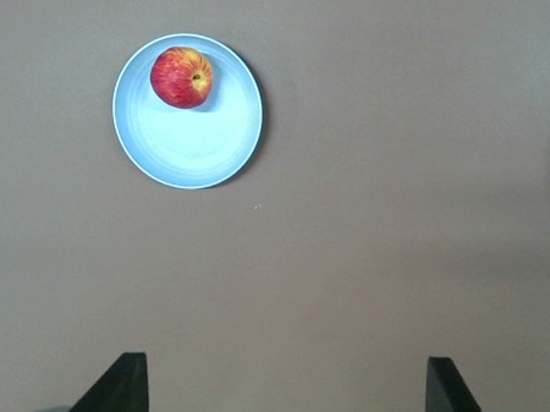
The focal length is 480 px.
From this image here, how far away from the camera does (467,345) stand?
0.648m

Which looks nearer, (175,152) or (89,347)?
(175,152)

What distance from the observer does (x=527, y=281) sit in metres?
0.620

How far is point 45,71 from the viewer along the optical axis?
0.669 metres

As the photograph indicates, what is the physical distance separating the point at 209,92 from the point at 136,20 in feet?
0.475

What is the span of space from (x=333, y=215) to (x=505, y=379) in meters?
0.342

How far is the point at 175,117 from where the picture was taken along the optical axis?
648mm

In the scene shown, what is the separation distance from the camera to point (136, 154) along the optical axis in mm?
654

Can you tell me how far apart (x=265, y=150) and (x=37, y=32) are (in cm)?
34.5

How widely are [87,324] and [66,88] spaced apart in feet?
1.118

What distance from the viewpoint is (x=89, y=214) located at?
0.696 metres

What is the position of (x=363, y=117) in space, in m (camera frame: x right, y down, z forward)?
(0.117, -0.116, 0.616)

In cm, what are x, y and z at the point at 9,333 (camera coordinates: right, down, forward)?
(-39.9, 19.1, 74.8)

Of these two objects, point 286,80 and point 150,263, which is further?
point 150,263

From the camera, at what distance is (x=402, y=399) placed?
67.5 centimetres

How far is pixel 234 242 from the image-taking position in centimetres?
67.2

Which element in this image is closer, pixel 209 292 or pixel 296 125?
pixel 296 125

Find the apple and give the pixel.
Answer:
[181,75]
